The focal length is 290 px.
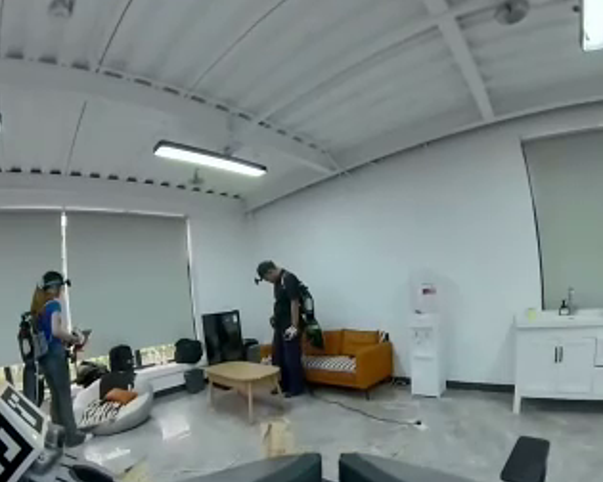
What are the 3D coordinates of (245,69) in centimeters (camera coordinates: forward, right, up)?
(219.6, -43.6, 133.9)

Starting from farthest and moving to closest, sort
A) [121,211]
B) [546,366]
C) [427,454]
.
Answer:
[121,211] → [546,366] → [427,454]

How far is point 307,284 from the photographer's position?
13.312 feet

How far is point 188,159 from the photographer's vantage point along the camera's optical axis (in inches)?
106.21

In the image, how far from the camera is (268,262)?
3347 millimetres

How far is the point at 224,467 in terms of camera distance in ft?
5.220

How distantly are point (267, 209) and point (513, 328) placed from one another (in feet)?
12.646

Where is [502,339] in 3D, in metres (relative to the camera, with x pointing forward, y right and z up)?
(2.280, 1.952, -0.869)

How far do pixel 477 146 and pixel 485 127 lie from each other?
0.737 ft

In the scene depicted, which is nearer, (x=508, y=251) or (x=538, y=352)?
(x=538, y=352)

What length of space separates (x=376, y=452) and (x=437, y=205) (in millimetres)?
2492

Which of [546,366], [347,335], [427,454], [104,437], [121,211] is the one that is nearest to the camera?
[427,454]

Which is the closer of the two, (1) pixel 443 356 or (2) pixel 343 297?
(1) pixel 443 356

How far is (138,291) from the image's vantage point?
3780 millimetres

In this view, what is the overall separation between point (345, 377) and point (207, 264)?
2.815 meters

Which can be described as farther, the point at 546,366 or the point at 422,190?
the point at 422,190

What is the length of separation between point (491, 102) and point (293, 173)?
8.632ft

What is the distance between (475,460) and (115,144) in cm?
423.6

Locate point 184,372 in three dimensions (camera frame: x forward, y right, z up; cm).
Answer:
(358.9, -166.8, -173.8)

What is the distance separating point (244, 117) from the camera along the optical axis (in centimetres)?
281.2

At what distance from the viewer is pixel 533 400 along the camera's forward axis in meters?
1.816

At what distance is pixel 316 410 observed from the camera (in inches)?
97.53

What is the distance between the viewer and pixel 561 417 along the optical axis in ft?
4.630
